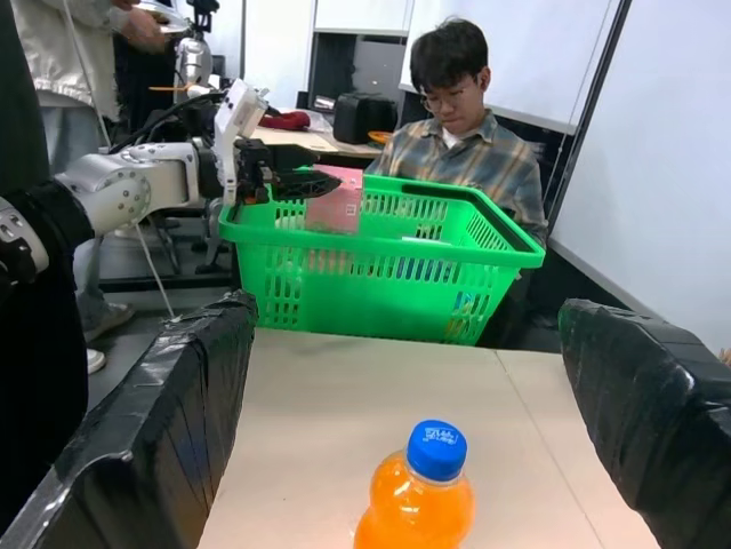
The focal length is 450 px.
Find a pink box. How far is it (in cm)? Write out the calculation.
Position in the image: (334, 212)
Opposite edges: (330, 231), (338, 167)
Size in pixels = sqrt((338 - 330)^2 + (231 - 167)^2) = 64 px
Actual size ≈ 8.0 cm
Depth = focal length * actual size / size in pixels = 450 * 8.0 / 64 = 56.2 cm
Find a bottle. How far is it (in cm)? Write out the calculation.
Position in the image: (423, 500)
Opposite edges: (371, 484), (468, 484)
Size in pixels = 468 - 371 = 97 px
Actual size ≈ 5.3 cm
Depth = focal length * actual size / size in pixels = 450 * 5.3 / 97 = 24.6 cm
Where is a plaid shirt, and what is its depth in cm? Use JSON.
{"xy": [493, 160], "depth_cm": 119.1}
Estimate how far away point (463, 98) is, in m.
1.16
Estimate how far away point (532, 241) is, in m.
0.60
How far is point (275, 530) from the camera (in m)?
0.33
